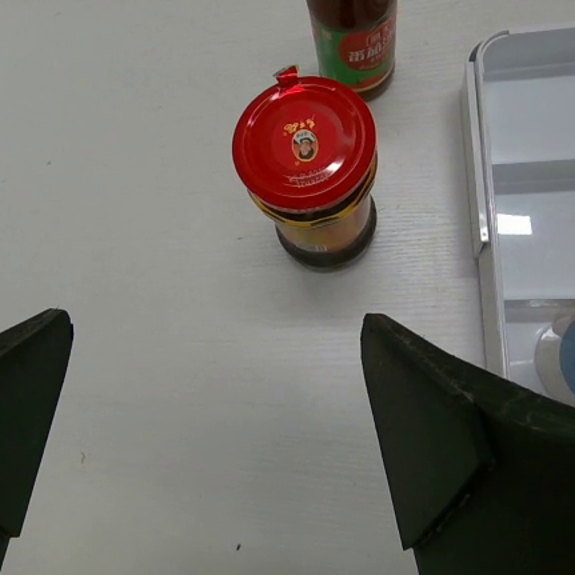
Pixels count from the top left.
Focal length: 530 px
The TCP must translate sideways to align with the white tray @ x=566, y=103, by 8.6 in to the right.
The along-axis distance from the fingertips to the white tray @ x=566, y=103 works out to 8.3 in.
